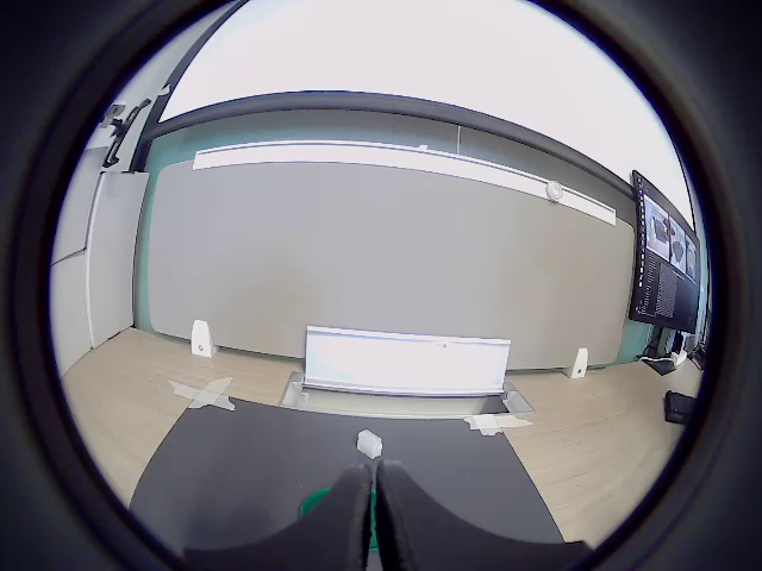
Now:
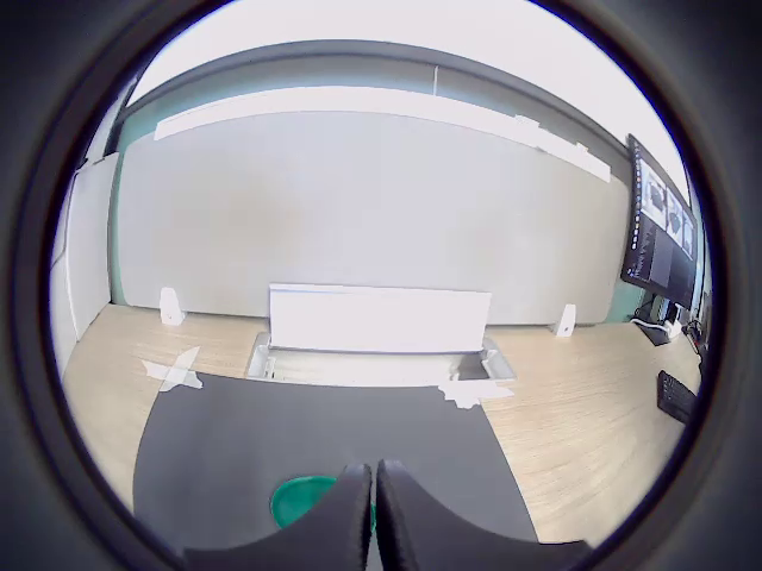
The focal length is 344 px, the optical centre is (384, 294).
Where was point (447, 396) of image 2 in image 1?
[472, 426]
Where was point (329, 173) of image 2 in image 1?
[366, 224]
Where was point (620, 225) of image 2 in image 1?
[627, 266]
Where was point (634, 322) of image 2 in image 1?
[642, 360]
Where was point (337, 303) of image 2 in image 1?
[370, 348]
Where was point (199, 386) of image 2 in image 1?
[231, 408]
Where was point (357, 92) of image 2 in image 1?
[391, 147]
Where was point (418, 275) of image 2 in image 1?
[445, 323]
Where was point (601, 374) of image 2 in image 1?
[612, 403]
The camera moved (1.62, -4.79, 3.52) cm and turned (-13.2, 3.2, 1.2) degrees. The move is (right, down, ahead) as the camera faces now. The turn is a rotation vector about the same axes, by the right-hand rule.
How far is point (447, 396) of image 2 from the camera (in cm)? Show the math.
Match in image 1: (472, 426)
Lens distortion: too large to triangulate
Depth by eye: about 37.7 cm
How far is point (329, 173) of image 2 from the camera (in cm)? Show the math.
Match in image 1: (366, 224)
Lens distortion: too large to triangulate
Depth by eye: about 38.8 cm
